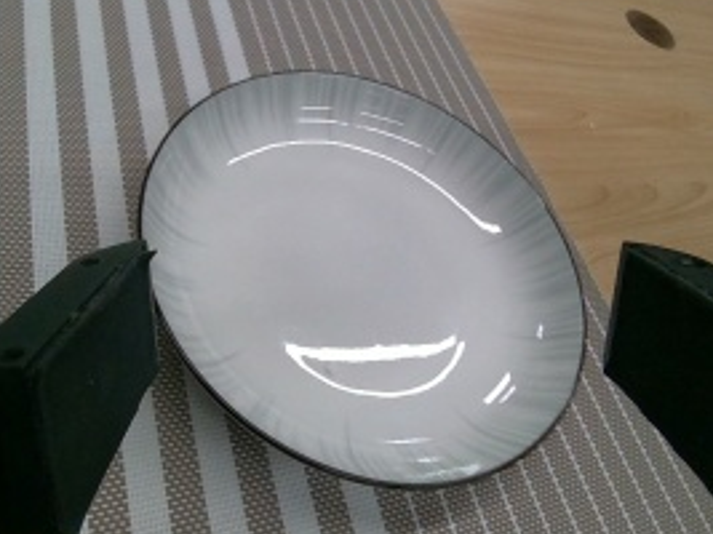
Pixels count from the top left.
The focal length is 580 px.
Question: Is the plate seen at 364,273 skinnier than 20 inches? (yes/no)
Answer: Yes.

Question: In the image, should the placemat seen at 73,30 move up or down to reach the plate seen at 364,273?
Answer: Down.

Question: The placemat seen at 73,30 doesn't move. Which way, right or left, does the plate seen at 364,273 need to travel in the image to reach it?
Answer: Left.

